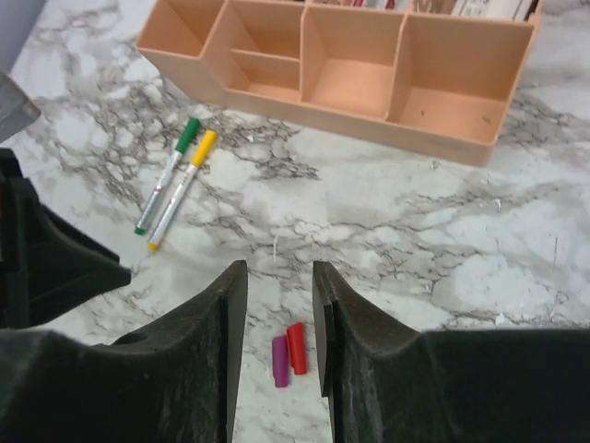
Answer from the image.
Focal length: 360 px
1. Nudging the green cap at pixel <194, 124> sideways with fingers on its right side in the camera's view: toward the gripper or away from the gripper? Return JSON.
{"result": "away from the gripper"}
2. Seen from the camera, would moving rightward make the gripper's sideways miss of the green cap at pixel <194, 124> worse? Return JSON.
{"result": "yes"}
